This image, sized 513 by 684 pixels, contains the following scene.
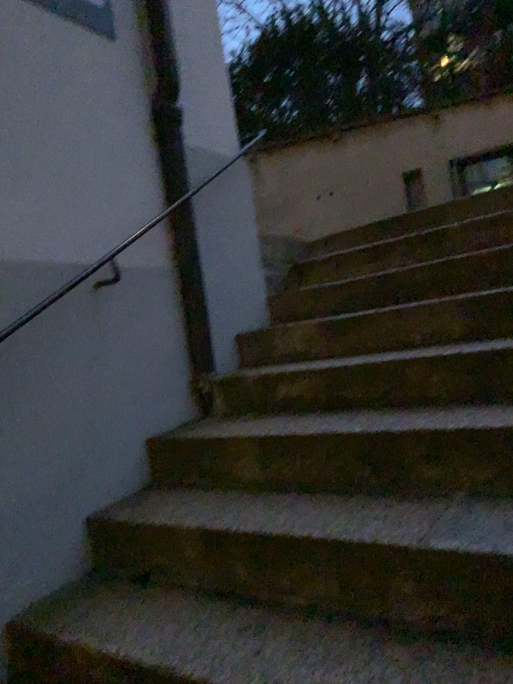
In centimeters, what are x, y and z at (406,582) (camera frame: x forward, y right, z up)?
(124, 33, -54)

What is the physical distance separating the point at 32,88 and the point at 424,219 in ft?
6.38

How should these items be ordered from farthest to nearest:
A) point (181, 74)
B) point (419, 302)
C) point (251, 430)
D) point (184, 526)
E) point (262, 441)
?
point (181, 74) → point (419, 302) → point (251, 430) → point (262, 441) → point (184, 526)

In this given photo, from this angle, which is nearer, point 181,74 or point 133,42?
point 133,42

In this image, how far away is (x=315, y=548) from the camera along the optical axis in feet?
4.50

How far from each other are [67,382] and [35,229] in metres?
0.52

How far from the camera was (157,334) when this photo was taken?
2.34 metres

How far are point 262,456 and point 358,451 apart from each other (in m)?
0.35

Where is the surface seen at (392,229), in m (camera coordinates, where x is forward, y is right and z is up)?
(3.05, 0.74, 0.56)

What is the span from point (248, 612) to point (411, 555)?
472 millimetres

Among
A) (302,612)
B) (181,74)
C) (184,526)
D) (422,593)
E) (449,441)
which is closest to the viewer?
(422,593)

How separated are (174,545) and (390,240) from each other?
196 cm

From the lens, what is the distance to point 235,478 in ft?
6.24

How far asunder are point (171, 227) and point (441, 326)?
3.83 ft

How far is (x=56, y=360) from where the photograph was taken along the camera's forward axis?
6.22 feet

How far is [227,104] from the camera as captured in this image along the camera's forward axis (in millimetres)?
3031

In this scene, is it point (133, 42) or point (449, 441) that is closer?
point (449, 441)

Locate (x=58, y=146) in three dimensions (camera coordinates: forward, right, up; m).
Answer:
(2.02, -0.70, 0.67)

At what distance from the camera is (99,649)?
139 cm

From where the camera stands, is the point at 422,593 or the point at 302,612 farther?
the point at 302,612

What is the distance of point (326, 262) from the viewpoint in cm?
316

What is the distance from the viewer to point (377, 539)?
1314 millimetres

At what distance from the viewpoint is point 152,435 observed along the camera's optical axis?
2234 millimetres
